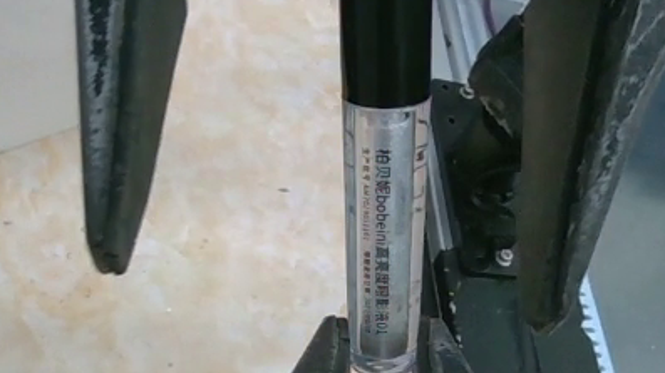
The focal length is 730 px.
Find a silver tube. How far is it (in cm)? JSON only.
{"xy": [386, 132], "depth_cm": 11.4}
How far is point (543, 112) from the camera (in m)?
0.128
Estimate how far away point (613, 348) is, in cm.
55.9
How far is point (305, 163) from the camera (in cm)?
55.1
